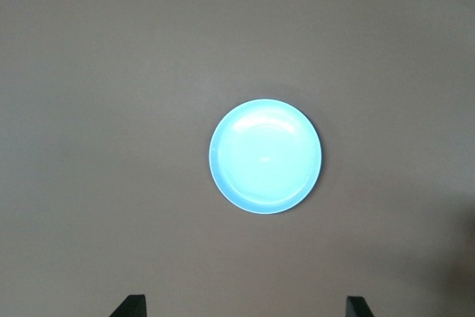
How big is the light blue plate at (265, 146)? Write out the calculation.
True span ~ 18.5 cm
Edges: (265, 99), (265, 213)
Span in the image = 213 - 99 = 114 px
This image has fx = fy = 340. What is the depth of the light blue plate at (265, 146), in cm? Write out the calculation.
Distance = focal length * true span / span in the image = 340 * 18.5 / 114 = 55.2 cm
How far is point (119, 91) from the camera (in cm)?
60.6
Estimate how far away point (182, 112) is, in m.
0.59
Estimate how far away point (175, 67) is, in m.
0.58
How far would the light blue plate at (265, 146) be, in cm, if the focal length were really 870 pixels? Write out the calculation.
Distance = focal length * true span / span in the image = 870 * 18.5 / 114 = 141.2 cm
